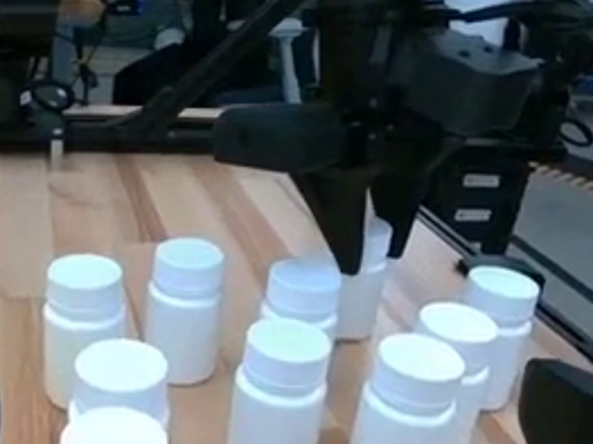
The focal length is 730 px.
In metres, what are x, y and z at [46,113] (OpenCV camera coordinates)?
(-0.253, -0.109, 0.718)

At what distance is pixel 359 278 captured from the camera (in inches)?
17.01

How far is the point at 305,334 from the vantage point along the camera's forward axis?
12.18 inches

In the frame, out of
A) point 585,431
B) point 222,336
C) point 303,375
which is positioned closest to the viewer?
point 585,431

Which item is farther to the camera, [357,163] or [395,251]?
[395,251]

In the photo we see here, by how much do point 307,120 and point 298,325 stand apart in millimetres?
99

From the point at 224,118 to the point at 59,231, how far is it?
0.767 ft

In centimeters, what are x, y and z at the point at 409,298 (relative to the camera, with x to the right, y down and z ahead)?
(7.6, 5.4, 52.1)

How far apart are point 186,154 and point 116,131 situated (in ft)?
0.247

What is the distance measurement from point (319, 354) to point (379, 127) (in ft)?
0.445

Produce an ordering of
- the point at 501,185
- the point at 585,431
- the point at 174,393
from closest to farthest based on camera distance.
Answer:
the point at 585,431 < the point at 174,393 < the point at 501,185

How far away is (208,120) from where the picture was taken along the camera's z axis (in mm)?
793

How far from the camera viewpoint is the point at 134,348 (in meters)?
0.278

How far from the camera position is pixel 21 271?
47.2cm

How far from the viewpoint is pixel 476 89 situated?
346mm

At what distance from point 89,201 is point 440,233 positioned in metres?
0.299

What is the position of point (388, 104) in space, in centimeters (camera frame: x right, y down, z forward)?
(4.4, -5.8, 37.9)

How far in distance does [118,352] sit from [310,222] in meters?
0.367

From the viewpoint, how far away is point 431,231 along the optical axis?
0.648 meters

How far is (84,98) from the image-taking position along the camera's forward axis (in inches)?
34.94

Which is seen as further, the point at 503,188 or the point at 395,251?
the point at 503,188

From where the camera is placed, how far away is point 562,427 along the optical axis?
0.328 ft
